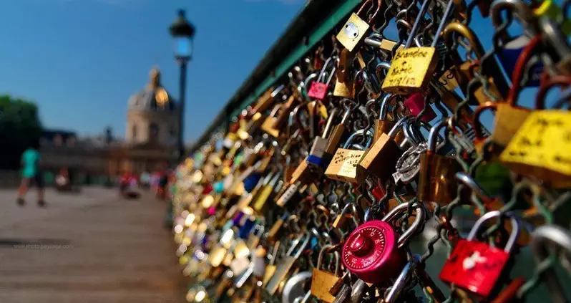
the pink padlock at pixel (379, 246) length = 80 mm.
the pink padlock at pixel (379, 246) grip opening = 51 mm.
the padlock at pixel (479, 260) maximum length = 60 mm.
